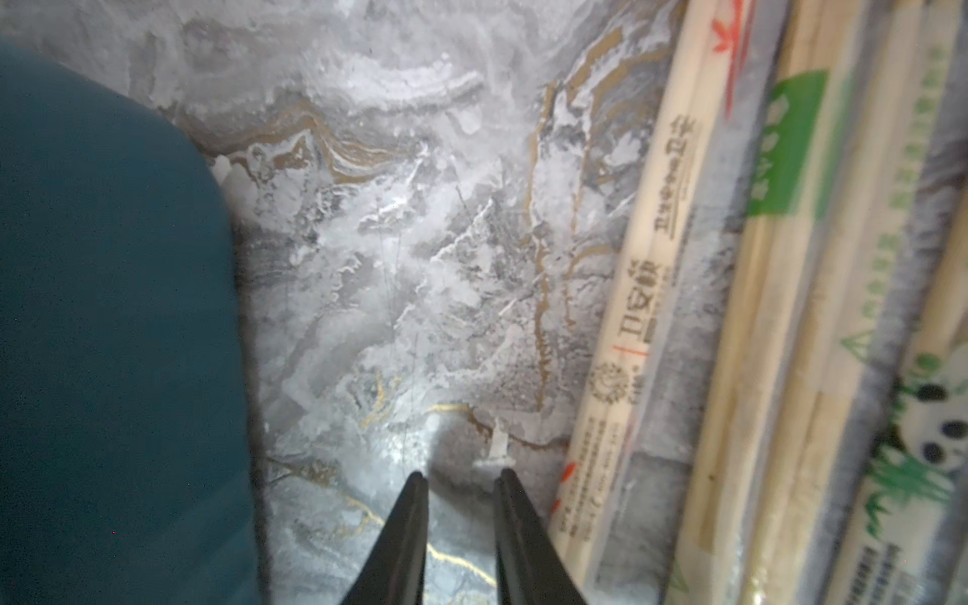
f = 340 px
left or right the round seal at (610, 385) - right
